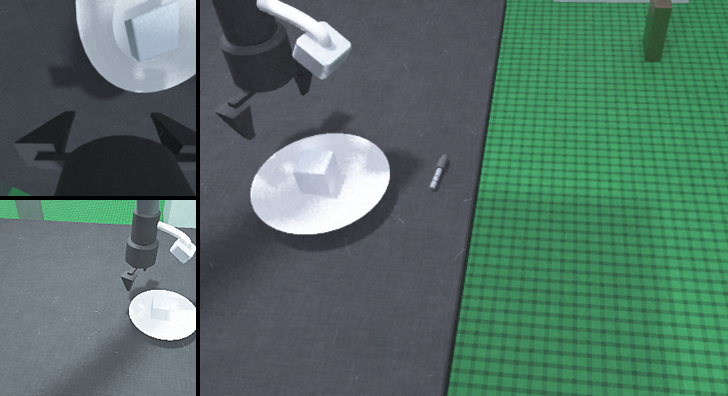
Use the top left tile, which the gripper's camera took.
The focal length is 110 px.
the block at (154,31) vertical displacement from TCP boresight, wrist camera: 7 centimetres up
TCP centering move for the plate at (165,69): 7 centimetres to the right / 3 centimetres up
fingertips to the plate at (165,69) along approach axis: 4 centimetres
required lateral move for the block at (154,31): right
